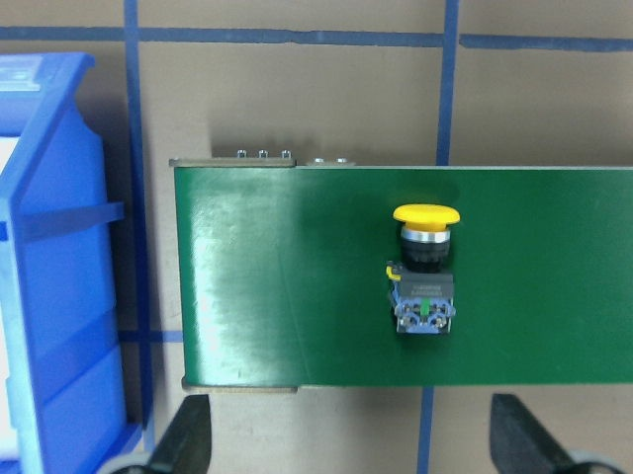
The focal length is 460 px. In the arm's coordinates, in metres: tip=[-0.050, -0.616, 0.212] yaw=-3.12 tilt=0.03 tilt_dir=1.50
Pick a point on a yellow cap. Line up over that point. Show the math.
Yellow cap: at (425, 217)
Where the gripper would land: (338, 291)
Offset right in the image ≈ 0.056 m
Offset up in the image ≈ 0.051 m
Image right, in the arm's axes = (cos(yaw), sin(yaw)) = (cos(-3.12), sin(-3.12)) = (-1.000, -0.022)
Image up, in the arm's axes = (-sin(yaw), cos(yaw)) = (0.022, -1.000)
Move = offset right × image right + offset up × image up = 0.056 × (-1.000, -0.022) + 0.051 × (0.022, -1.000) = (-0.055, -0.052) m
New position = tip + move = (-0.050, -0.616) + (-0.055, -0.052) = (-0.105, -0.668) m
Distance to move = √((-0.055)² + (-0.052)²) = 0.076 m
Lined up already (within 0.02 m)? 0.076 ≥ 0.02, so no
